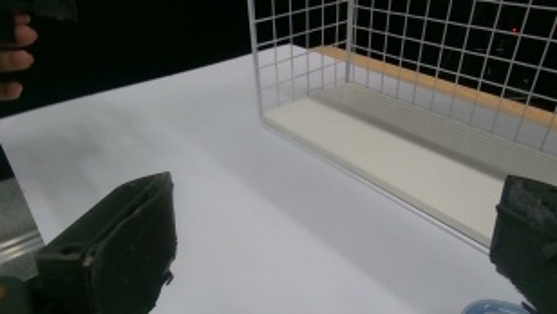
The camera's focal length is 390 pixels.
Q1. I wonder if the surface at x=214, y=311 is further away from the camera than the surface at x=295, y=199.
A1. nope

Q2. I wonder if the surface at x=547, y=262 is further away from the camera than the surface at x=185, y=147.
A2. nope

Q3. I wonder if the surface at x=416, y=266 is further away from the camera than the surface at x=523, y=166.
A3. nope

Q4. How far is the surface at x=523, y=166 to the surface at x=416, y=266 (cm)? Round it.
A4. Around 17 cm.

